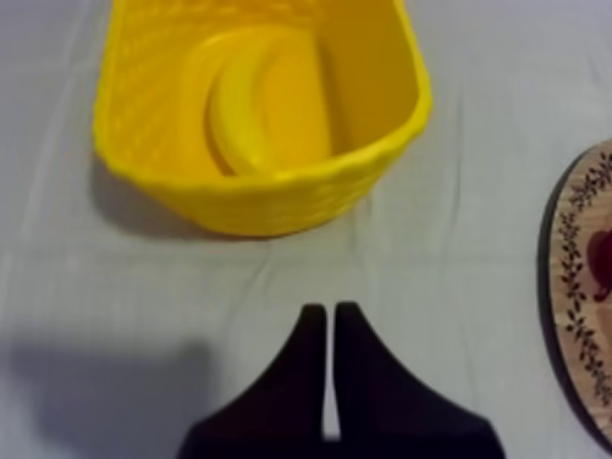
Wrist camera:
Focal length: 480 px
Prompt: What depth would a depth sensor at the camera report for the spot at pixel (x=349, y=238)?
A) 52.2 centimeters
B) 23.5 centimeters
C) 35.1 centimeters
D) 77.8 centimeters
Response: C) 35.1 centimeters

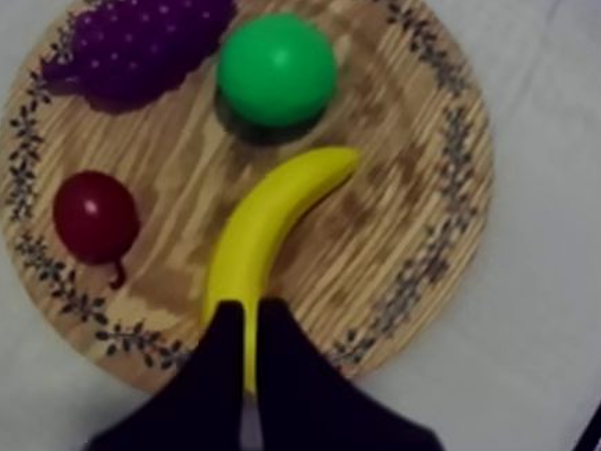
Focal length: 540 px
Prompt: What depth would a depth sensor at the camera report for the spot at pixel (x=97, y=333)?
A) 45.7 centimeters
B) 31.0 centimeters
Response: B) 31.0 centimeters

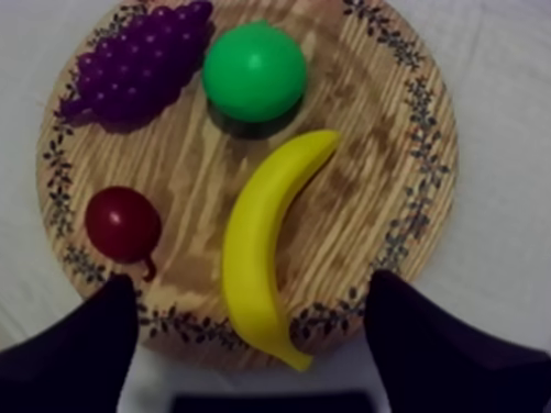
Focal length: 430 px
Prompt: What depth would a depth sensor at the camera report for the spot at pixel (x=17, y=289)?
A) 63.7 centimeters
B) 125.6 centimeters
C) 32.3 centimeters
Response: C) 32.3 centimeters

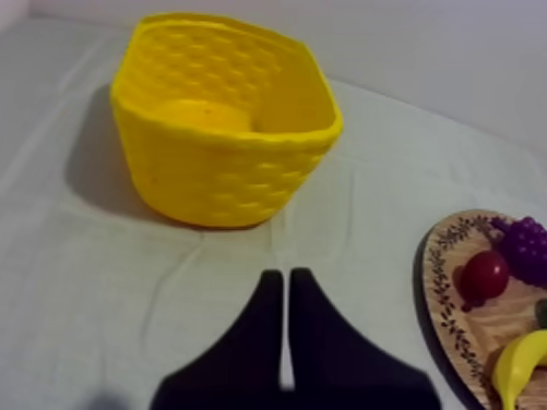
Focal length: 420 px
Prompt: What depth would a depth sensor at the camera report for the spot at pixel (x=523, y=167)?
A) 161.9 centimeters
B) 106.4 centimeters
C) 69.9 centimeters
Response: C) 69.9 centimeters

